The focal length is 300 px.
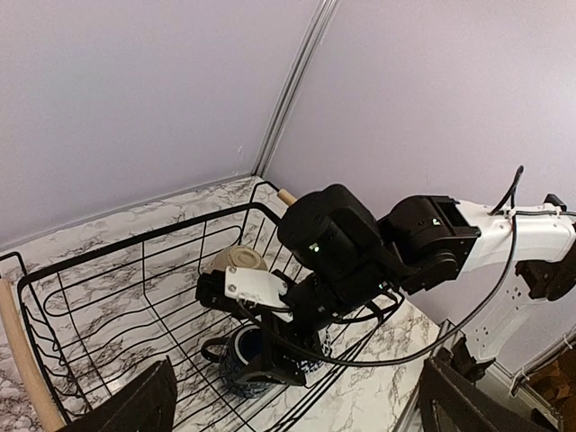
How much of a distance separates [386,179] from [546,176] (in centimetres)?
40.0

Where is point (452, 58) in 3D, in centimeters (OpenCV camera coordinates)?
(35.9, -36.8, 55.5)

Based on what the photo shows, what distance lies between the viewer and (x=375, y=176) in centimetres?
76.0

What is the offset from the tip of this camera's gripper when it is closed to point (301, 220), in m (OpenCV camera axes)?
(0.006, -0.054, 0.158)

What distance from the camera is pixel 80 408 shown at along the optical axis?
0.29 meters

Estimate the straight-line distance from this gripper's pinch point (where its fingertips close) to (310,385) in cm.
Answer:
43.9

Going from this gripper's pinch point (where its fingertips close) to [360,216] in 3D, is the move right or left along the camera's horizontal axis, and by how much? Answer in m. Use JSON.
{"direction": "right", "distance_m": 0.052}

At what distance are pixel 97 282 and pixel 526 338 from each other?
0.98m

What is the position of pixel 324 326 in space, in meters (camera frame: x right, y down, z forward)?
(0.032, 0.109, 0.303)

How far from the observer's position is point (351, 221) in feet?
0.79

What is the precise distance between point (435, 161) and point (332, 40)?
41.9 cm

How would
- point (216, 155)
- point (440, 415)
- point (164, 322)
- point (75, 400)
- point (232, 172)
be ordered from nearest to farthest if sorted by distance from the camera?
point (440, 415)
point (75, 400)
point (164, 322)
point (216, 155)
point (232, 172)

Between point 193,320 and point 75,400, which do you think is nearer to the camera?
point 75,400

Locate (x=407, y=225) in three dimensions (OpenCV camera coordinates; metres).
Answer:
(0.105, 0.003, 0.267)

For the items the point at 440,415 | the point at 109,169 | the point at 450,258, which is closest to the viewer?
the point at 440,415

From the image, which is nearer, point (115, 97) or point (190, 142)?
point (115, 97)

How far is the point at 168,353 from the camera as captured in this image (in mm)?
421

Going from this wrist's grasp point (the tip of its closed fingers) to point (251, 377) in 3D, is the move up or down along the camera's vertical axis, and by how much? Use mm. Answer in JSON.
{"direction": "down", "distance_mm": 111}

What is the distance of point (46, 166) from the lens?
0.42 meters

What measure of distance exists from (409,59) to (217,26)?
1.444 feet

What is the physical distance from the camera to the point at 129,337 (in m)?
0.41

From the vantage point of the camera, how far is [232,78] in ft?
2.13

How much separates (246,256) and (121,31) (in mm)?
455

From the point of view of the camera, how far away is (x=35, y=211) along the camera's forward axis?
44.4 centimetres

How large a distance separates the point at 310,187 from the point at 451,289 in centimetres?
49.2

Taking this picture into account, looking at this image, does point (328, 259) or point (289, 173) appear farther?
point (289, 173)

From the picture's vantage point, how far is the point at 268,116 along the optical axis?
33.30 inches
